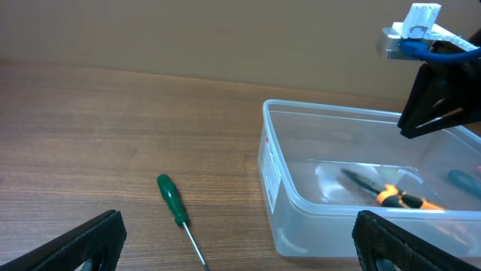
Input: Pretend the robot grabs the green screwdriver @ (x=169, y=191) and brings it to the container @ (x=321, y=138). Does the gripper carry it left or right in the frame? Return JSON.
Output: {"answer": "right"}
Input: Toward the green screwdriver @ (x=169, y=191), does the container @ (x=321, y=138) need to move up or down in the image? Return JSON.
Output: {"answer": "down"}
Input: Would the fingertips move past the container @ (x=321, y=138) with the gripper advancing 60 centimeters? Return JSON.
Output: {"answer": true}
